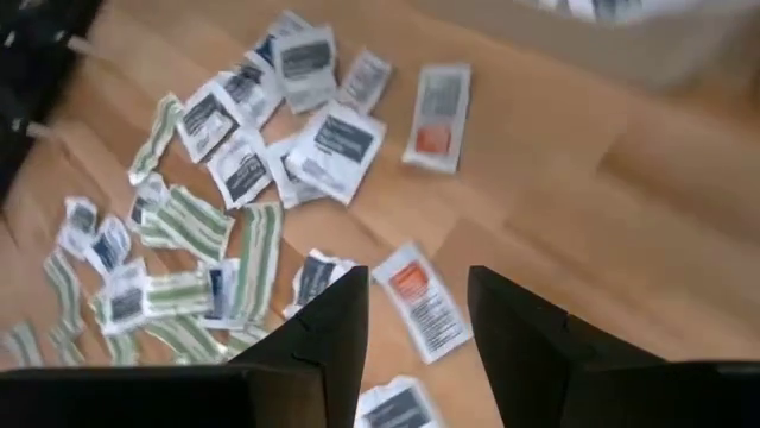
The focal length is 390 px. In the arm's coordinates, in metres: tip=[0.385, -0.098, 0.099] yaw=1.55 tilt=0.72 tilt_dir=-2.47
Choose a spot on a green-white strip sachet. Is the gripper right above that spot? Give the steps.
Green-white strip sachet: at (170, 106)
Spot straight below the gripper: (506, 279)
Error right in the image ≈ -0.275 m
Error up in the image ≈ 0.149 m
Image right, in the arm's axes = (cos(yaw), sin(yaw)) = (cos(1.55), sin(1.55)) = (0.021, 1.000)
Image up, in the arm's axes = (-sin(yaw), cos(yaw)) = (-1.000, 0.021)
Move = error right × image right + error up × image up = -0.275 × (0.021, 1.000) + 0.149 × (-1.000, 0.021) = (-0.155, -0.272) m
Goal = tip + move = (0.385, -0.098) + (-0.155, -0.272) = (0.230, -0.370) m
Distance to move = √((-0.155)² + (-0.272)²) = 0.313 m
Lined up (within 0.02 m)? 0.313 ≥ 0.02, so no
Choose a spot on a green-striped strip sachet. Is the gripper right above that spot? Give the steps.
Green-striped strip sachet: at (196, 348)
Spot straight below the gripper: (506, 279)
Error right in the image ≈ -0.223 m
Error up in the image ≈ -0.052 m
Image right, in the arm's axes = (cos(yaw), sin(yaw)) = (cos(1.55), sin(1.55)) = (0.021, 1.000)
Image up, in the arm's axes = (-sin(yaw), cos(yaw)) = (-1.000, 0.021)
Move = error right × image right + error up × image up = -0.223 × (0.021, 1.000) + (-0.052) × (-1.000, 0.021) = (0.047, -0.224) m
Goal = tip + move = (0.385, -0.098) + (0.047, -0.224) = (0.432, -0.322) m
Distance to move = √(0.047² + (-0.224)²) = 0.229 m
Lined up (within 0.02 m)? 0.229 ≥ 0.02, so no
